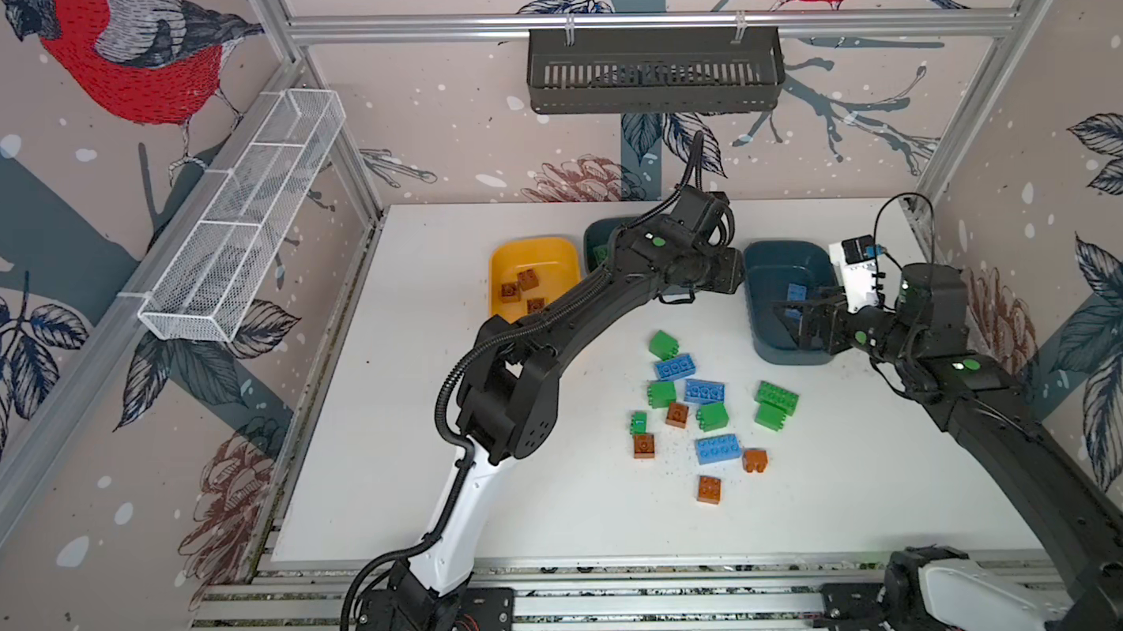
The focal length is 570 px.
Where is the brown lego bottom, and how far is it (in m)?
(710, 489), 0.839 m
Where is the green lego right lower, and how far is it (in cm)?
(767, 415), 93.2 cm
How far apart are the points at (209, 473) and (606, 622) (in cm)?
58.0
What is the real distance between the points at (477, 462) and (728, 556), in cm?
43.1
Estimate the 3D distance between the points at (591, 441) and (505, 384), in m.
0.364
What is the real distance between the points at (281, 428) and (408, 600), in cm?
46.4
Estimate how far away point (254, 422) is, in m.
0.894
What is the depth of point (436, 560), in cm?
62.8
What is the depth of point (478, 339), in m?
0.579
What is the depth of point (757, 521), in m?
0.838
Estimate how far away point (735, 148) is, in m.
1.199
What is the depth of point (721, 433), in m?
0.915
